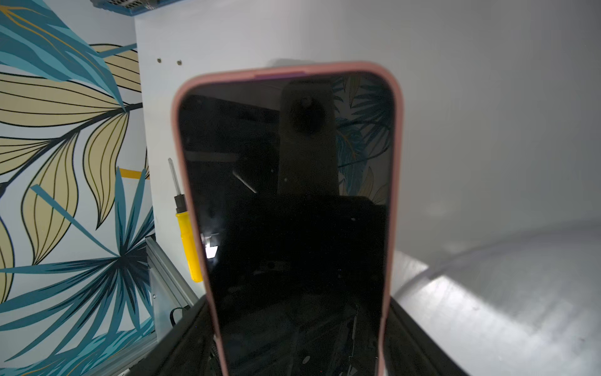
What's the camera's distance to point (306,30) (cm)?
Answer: 12.9
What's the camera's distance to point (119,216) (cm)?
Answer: 43.4
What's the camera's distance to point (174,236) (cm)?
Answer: 35.2
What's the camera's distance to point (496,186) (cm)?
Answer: 8.6
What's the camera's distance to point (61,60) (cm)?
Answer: 31.6
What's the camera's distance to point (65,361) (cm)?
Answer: 44.1
